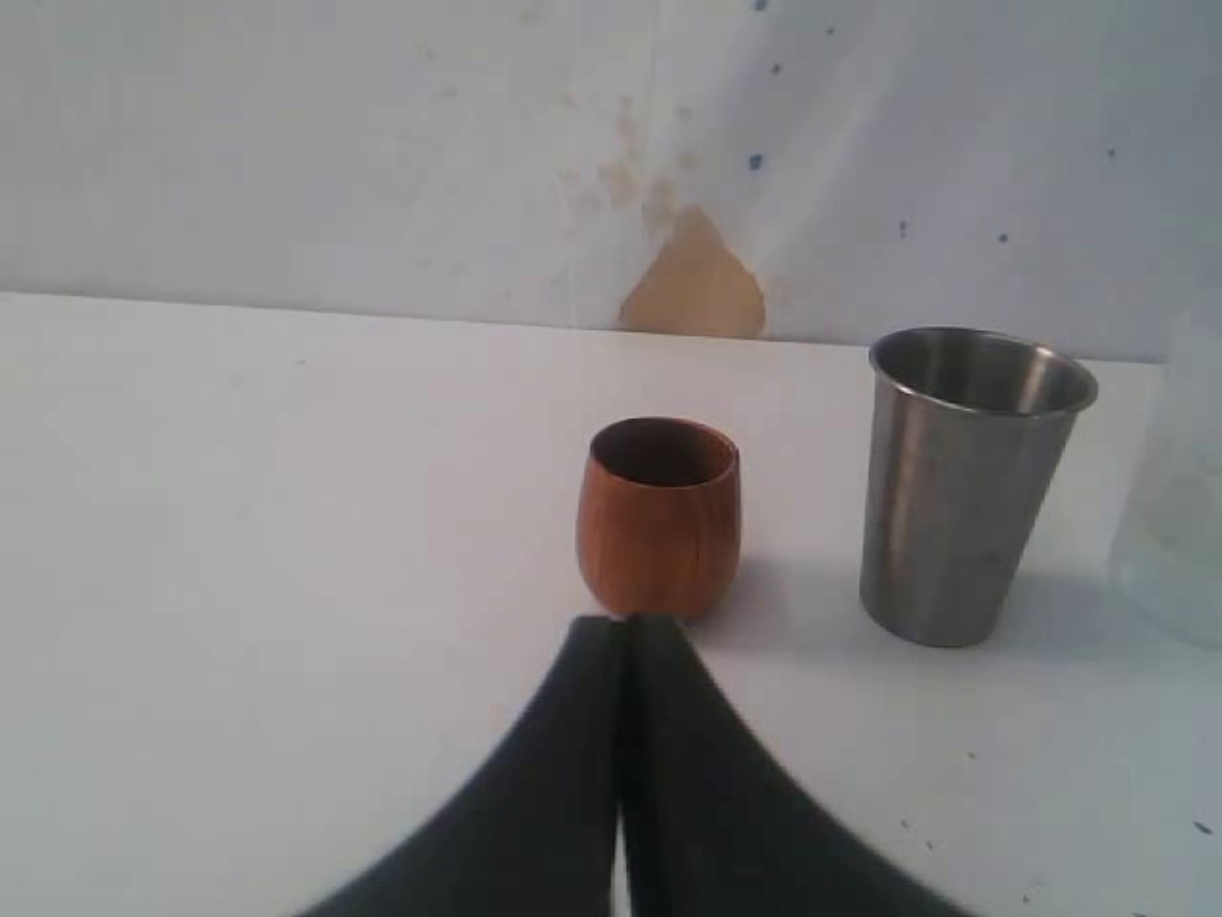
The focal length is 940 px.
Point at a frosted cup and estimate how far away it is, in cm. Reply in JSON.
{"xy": [1180, 495], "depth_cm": 40.1}
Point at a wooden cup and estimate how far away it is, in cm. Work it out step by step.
Location: (659, 514)
Edges: (577, 518), (739, 518)
Size in pixels = 739 - 577 = 162 px
Real size: about 6.9 cm
Depth = focal length * real size / size in pixels = 940 * 6.9 / 162 = 40.0 cm
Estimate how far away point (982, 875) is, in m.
0.303
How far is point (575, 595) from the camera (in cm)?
43.0
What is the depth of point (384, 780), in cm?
33.2
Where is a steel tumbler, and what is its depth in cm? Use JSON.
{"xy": [969, 488], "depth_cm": 35.4}
